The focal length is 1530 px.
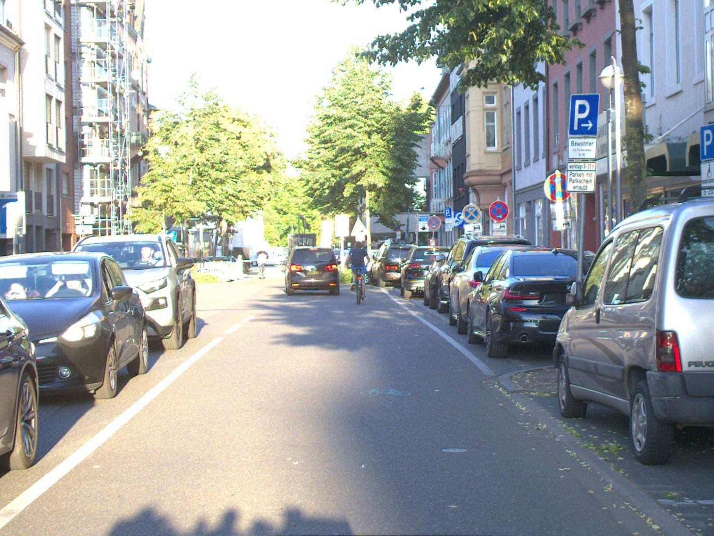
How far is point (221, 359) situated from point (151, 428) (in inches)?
273

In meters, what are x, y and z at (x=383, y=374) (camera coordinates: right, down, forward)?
(0.32, 1.23, 17.89)

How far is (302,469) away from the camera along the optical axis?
1042cm

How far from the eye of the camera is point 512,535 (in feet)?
26.4

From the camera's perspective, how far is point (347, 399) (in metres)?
15.0

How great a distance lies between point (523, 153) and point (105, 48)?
2898 centimetres

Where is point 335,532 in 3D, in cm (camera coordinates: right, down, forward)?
(-12, 141, 821)

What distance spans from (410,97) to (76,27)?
15.9m

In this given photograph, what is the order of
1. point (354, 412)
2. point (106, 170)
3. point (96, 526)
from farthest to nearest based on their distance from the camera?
1. point (106, 170)
2. point (354, 412)
3. point (96, 526)

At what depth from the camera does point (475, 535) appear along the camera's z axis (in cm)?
819

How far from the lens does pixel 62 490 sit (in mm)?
9551

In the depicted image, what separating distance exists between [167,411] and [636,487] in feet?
18.1

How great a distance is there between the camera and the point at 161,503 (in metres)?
9.11

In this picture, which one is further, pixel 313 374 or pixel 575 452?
pixel 313 374

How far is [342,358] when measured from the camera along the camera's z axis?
785 inches

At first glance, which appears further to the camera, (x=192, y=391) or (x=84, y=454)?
(x=192, y=391)

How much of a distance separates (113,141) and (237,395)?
6383cm

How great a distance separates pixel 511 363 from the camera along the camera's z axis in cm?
1968

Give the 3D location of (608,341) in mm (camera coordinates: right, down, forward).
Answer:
(1899, 545, 11495)

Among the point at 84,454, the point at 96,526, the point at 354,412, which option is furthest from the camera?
the point at 354,412

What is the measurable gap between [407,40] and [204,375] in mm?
4424

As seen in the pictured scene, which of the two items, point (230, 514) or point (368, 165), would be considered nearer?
point (230, 514)

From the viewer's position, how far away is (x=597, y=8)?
4054 cm
